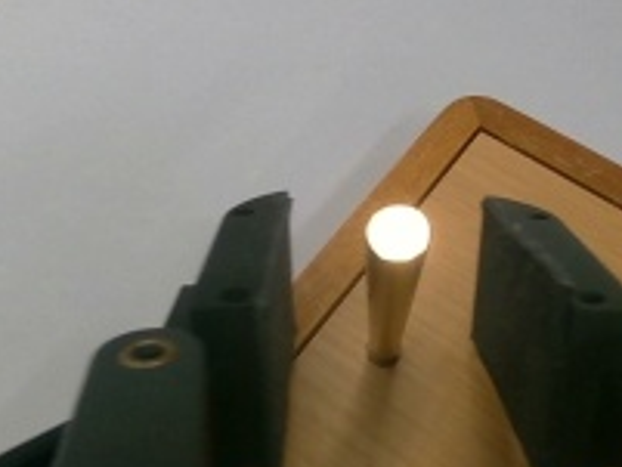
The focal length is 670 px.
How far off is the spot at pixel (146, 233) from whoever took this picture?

Around 15.3 cm.

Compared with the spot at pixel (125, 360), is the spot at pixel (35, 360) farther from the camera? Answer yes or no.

Yes.

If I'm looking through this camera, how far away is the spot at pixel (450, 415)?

The camera is 10.1 cm from the spot at pixel (450, 415).

